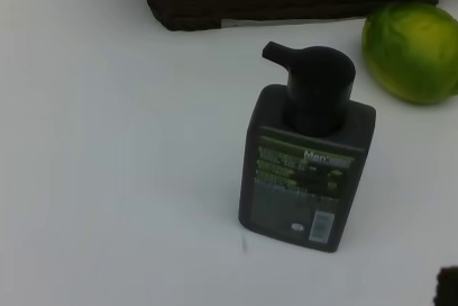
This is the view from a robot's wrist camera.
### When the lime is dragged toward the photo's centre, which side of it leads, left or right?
Left.

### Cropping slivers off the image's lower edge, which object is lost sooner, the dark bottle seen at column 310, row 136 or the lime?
The dark bottle.

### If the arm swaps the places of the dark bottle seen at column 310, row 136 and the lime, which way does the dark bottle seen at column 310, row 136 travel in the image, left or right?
Right.

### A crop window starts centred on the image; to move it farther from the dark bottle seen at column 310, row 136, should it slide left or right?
Left.

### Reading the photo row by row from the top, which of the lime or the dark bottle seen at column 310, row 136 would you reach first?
The lime.

